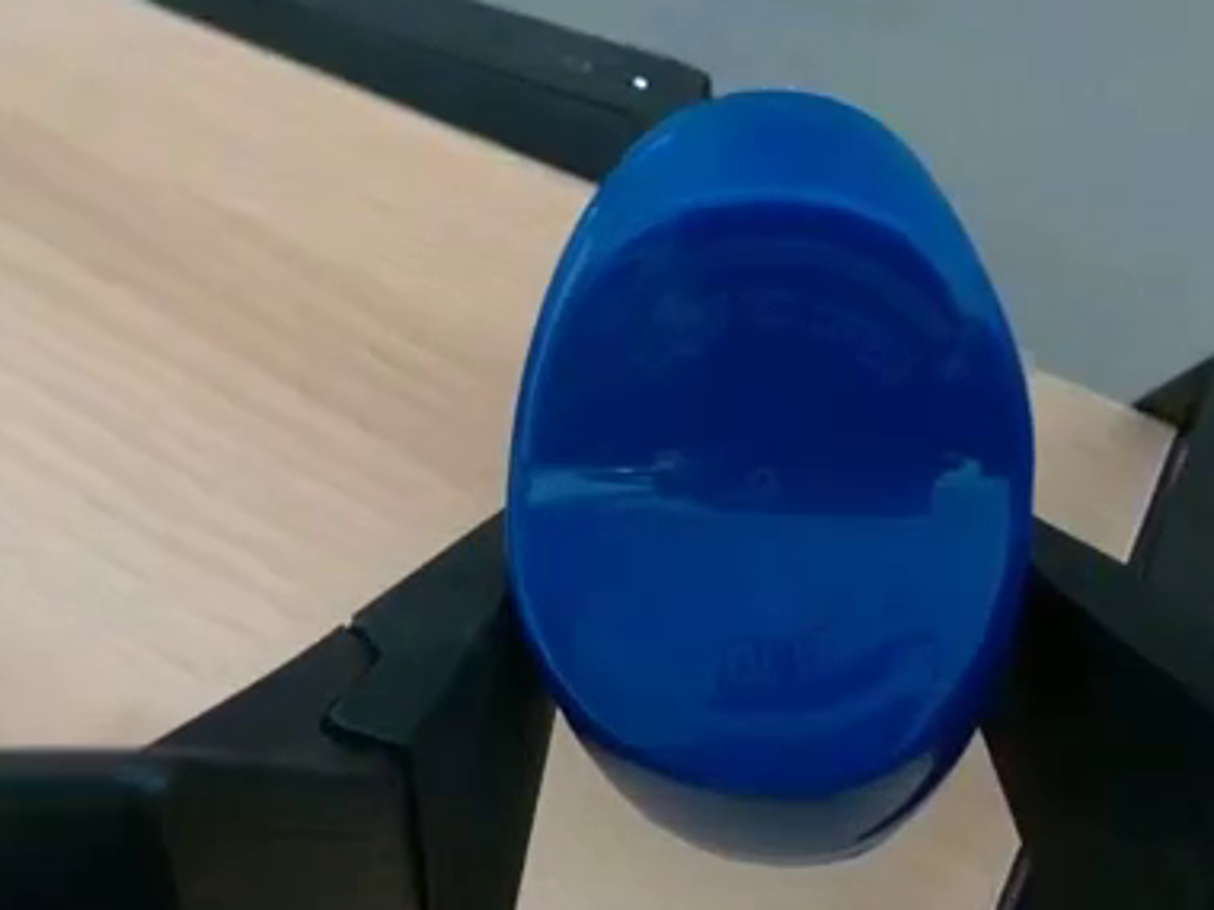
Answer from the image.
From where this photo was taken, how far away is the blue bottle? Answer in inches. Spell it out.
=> three inches
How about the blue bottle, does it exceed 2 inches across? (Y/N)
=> N
